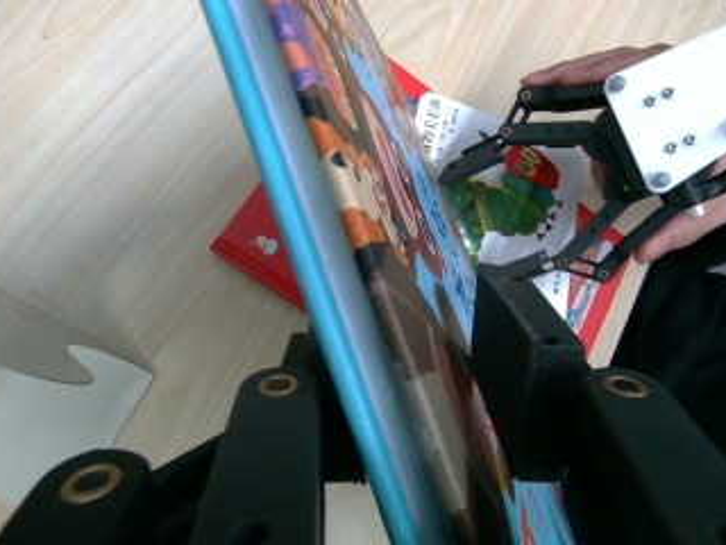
Operator: So how far away from us is pixel (23, 414) in this picture?
a: 54 mm
b: 117 mm
c: 25 mm
d: 255 mm
Robot: d: 255 mm
Operator: Which has the larger distance to the camera, pixel (144, 421) or the caterpillar book seen at (511, 198)?
a: the caterpillar book seen at (511, 198)
b: pixel (144, 421)
Robot: a: the caterpillar book seen at (511, 198)
Operator: Depth to pixel (162, 187), please.
a: 159 mm
b: 293 mm
Robot: b: 293 mm
